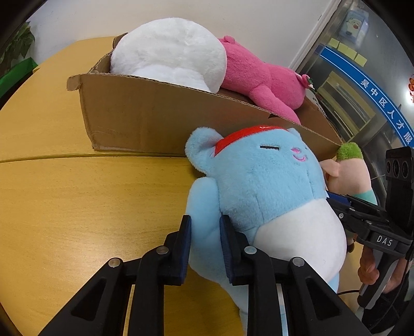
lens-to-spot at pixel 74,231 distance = 0.115 meters
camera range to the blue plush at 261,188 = 0.095 meters
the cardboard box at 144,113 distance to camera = 0.133 meters
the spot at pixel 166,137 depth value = 0.167 meters
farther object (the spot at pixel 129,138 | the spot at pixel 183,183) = the spot at pixel 183,183
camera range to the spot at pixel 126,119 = 0.135 meters
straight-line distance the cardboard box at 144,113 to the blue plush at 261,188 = 0.119 meters
